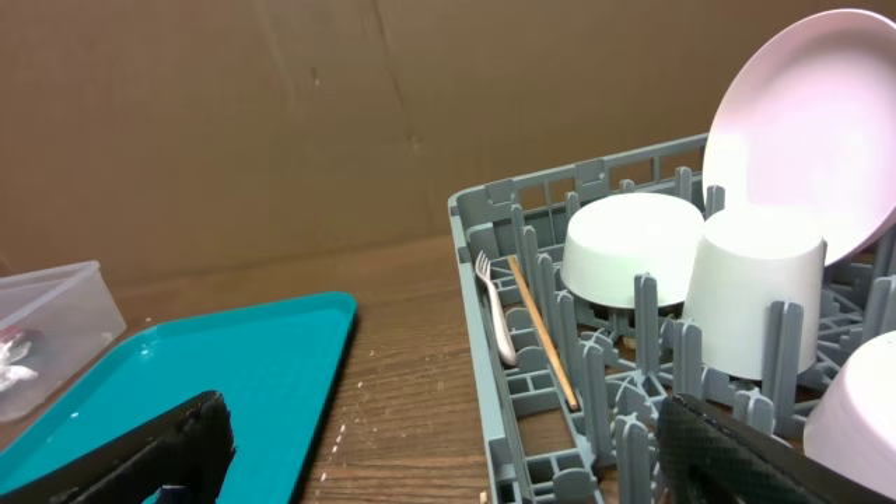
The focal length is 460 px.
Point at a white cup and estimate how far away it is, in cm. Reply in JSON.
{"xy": [760, 251], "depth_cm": 24.4}
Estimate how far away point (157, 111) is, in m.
0.627
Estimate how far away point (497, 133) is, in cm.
58.1
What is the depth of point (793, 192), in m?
0.338
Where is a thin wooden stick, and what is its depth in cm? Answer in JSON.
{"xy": [511, 259], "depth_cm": 49.1}
